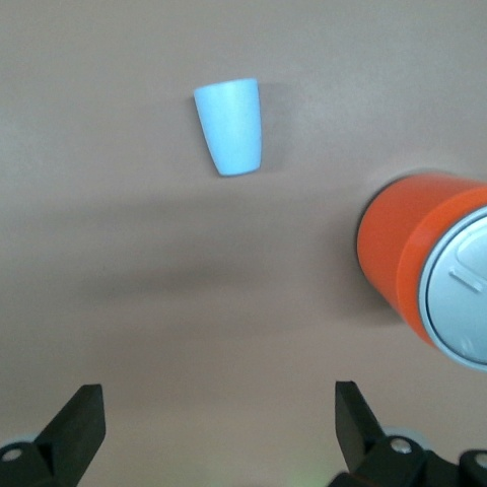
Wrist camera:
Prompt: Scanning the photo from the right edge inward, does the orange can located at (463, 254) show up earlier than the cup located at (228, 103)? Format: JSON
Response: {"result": "yes"}

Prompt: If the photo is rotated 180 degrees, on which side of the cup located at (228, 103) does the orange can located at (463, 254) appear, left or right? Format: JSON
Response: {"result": "left"}

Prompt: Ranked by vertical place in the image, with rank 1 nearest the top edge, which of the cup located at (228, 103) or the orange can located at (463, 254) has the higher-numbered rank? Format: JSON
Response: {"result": "the orange can"}

